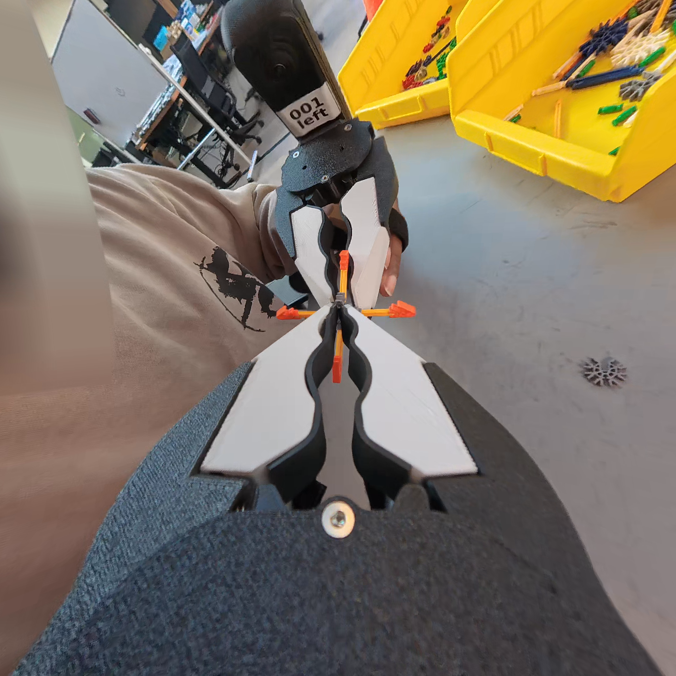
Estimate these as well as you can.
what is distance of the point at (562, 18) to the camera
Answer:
0.292 meters
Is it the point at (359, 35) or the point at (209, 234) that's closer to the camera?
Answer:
the point at (209, 234)
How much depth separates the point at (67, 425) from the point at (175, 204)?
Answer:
0.161 meters
